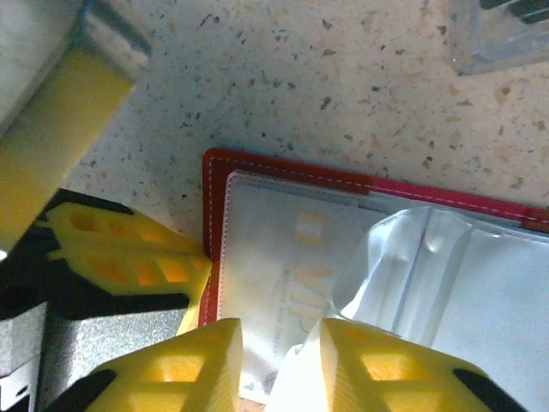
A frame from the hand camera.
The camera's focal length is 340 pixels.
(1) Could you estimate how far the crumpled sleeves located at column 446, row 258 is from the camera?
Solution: About 9.8 cm
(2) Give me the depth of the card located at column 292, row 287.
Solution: About 11.9 cm
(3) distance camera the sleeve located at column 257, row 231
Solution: About 12.0 cm
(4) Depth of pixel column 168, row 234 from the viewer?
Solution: About 12.7 cm
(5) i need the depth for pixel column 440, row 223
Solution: About 9.8 cm
